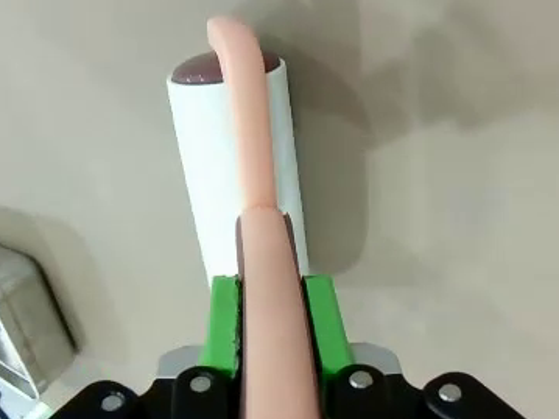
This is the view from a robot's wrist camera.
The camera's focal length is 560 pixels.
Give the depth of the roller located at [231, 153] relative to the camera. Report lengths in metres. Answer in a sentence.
The camera is separated from the roller located at [231, 153] by 0.203 m.
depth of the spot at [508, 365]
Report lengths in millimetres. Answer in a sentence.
Measured from the camera, the spot at [508, 365] is 229 mm away.
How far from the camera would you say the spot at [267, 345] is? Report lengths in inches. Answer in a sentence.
The distance between the lens and the spot at [267, 345] is 5.2 in.
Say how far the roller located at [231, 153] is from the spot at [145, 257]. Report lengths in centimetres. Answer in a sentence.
As the crow flies, the roller located at [231, 153] to the spot at [145, 257] is 15.6 cm.
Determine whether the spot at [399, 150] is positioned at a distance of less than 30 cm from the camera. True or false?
True.
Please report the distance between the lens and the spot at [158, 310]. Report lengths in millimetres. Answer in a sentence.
The spot at [158, 310] appears at a camera distance of 356 mm.
